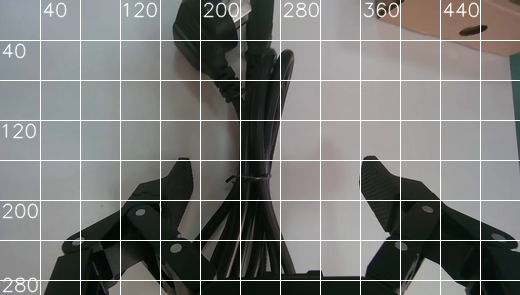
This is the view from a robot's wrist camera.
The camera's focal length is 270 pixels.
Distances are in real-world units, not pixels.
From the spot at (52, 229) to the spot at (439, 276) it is 30.4 cm.
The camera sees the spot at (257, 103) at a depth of 14.3 cm.
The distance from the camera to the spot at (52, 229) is 13.2 cm.
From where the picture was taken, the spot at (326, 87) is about 20.6 cm away.
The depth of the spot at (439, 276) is 24.7 cm.
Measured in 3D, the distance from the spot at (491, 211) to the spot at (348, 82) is 22.5 cm.
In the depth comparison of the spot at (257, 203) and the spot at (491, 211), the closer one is the spot at (257, 203).
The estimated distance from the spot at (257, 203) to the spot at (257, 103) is 5.5 cm.
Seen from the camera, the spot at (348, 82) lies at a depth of 21.5 cm.
